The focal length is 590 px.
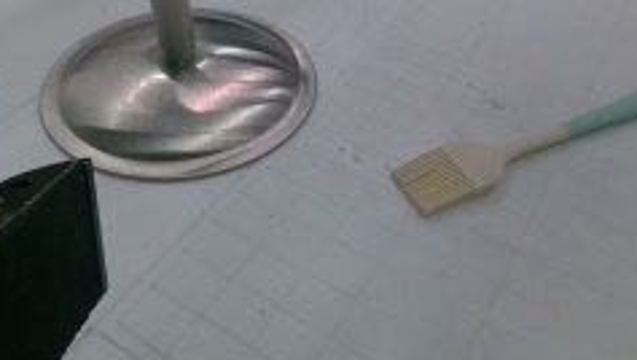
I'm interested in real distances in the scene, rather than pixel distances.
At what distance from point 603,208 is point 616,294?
47 mm

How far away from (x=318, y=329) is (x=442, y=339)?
0.047 metres

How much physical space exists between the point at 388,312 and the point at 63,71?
0.222 metres

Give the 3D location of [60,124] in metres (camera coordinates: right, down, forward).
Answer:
(-0.130, -0.028, 0.292)

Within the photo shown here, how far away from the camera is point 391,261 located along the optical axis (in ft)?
0.819

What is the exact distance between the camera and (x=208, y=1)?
0.383 metres

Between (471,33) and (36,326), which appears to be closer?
(36,326)

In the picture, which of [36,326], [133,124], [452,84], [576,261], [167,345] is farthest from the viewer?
[452,84]

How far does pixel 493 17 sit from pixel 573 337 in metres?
0.230

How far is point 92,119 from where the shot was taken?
0.295m

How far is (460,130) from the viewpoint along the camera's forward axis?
1.007ft

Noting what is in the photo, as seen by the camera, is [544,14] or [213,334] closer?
[213,334]

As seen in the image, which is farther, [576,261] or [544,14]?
[544,14]

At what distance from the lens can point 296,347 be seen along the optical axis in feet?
0.729

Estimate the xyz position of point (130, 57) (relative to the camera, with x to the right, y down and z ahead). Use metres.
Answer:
(-0.107, -0.070, 0.330)

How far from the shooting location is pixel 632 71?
0.349m

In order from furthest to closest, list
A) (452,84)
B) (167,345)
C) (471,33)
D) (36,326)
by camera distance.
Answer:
(471,33), (452,84), (167,345), (36,326)

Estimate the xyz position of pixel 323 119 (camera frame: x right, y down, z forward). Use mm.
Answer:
(3, -32, 308)

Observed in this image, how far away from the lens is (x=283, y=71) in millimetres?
329

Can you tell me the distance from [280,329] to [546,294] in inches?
4.33

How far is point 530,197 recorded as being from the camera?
0.907 feet

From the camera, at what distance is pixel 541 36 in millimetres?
370

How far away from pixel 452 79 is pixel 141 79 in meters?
0.176
